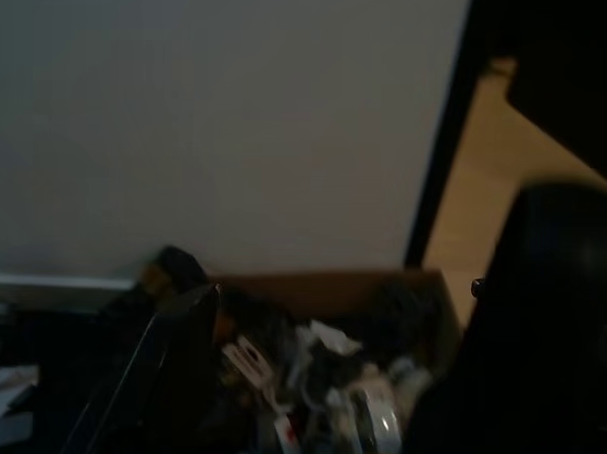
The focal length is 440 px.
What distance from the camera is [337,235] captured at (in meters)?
0.610

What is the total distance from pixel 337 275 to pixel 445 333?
0.173 meters

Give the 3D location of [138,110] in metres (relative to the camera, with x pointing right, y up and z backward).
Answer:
(-0.184, 0.130, -0.484)

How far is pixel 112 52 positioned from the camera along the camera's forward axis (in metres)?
0.438

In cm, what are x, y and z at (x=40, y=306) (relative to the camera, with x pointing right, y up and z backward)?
(-45.5, -13.8, -76.2)

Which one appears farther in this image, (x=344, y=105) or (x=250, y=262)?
(x=250, y=262)

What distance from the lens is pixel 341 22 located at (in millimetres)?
405

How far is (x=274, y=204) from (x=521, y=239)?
494mm

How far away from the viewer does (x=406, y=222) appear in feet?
1.929

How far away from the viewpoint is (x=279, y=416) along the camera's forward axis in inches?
22.32

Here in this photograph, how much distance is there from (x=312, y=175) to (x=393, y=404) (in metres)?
0.305

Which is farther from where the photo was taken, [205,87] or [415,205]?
[415,205]

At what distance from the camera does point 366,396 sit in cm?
56.3

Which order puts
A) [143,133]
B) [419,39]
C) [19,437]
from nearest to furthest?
[419,39], [143,133], [19,437]

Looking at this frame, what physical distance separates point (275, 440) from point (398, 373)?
19.2cm

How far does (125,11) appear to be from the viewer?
408 mm

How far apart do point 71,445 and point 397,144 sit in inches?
18.70

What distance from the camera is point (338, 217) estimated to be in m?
0.585

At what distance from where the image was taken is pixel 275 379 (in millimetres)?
592

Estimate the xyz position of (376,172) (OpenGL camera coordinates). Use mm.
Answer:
(87, 67, -529)

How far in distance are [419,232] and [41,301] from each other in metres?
0.634

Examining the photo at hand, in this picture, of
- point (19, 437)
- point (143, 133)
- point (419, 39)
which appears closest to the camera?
point (419, 39)
